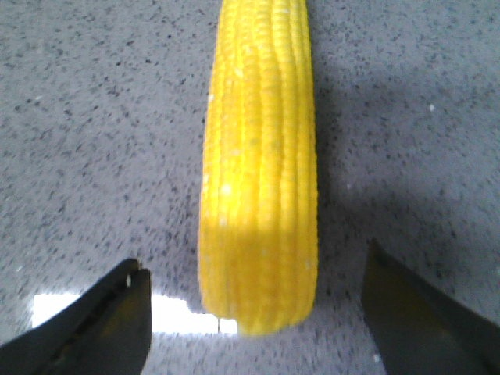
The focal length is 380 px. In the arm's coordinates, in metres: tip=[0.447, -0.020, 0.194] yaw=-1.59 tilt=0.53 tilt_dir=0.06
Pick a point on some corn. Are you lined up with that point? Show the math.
Corn: pixel (258, 254)
Where the gripper would land: (260, 276)
Error right in the picture ≈ -0.001 m
Error up in the picture ≈ 0.008 m
Picture right, in the arm's axes = (cos(yaw), sin(yaw)) = (cos(-1.59), sin(-1.59)) = (-0.019, -1.000)
Picture up, in the arm's axes = (-sin(yaw), cos(yaw)) = (1.000, -0.019)
Move = error right * picture right + error up * picture up = -0.001 * (-0.019, -1.000) + 0.008 * (1.000, -0.019) = (0.008, 0.001) m
Goal = tip + move = (0.447, -0.020) + (0.008, 0.001) = (0.455, -0.019) m
Distance to move = sqrt(0.008^2 + 0.001^2) = 0.008 m
Lined up (within 0.02 m)? 0.008 < 0.02, so yes
